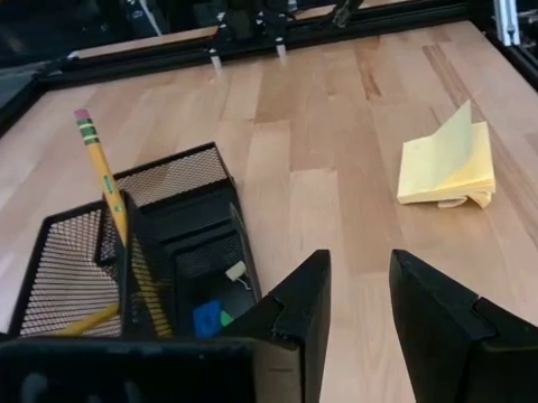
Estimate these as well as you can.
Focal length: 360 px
- Which direction should the pencil seen at (98, 157) be nudged, left or right, to bring it sideways toward the blue block seen at (209, 317) in the picture?
= right
- For a vector drawn from the blue block seen at (209, 317) to the pencil seen at (98, 157) in image coordinates, does its horizontal component point right or left?
= left
